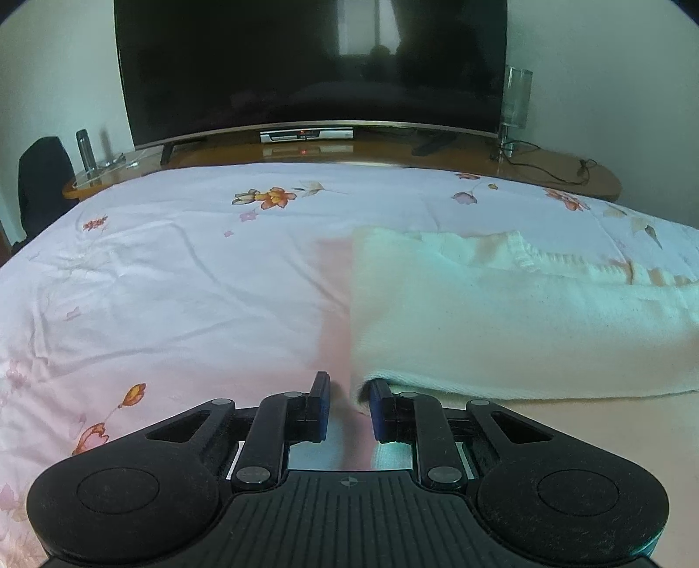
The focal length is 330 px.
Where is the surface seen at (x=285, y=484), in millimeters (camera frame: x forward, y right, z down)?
(60, -14, 38)

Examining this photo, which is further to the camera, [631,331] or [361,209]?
[361,209]

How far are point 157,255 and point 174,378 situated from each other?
152 millimetres

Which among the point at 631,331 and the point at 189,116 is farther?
the point at 189,116

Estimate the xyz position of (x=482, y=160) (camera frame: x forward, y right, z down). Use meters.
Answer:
(0.734, 0.337, -0.365)

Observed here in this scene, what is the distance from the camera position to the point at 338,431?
0.147 metres

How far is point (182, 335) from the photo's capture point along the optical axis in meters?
0.193

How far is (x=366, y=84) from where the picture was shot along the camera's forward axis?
717 millimetres

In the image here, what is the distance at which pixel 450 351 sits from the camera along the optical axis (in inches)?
6.45

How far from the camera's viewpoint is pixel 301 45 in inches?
25.76

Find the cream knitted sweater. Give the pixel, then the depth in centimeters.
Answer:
[503, 315], 18.3 centimeters

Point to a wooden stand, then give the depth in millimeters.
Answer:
(568,175), 717 millimeters

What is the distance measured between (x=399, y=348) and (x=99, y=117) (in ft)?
6.015

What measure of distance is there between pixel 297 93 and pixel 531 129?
77.6 centimetres

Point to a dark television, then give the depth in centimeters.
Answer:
[306, 61], 68.8 centimeters

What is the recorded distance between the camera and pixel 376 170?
416 mm

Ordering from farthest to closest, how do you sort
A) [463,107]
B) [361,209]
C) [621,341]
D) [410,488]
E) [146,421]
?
[463,107] > [361,209] > [621,341] > [146,421] > [410,488]

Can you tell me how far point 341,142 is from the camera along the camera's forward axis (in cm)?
84.7

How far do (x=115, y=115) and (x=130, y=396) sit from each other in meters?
1.654

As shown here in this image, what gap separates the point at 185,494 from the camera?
51 mm

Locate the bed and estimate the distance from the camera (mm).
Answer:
(175, 271), 245 mm
